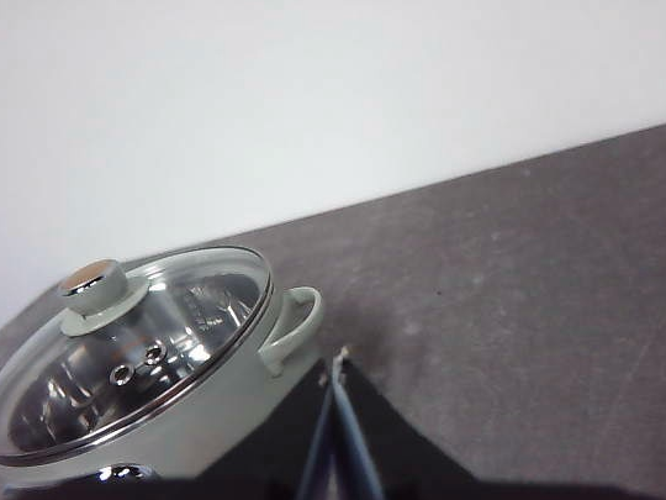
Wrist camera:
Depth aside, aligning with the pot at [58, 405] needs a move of 23.4 centimetres left and 21.3 centimetres down.
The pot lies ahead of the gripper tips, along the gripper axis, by 28.8 centimetres.
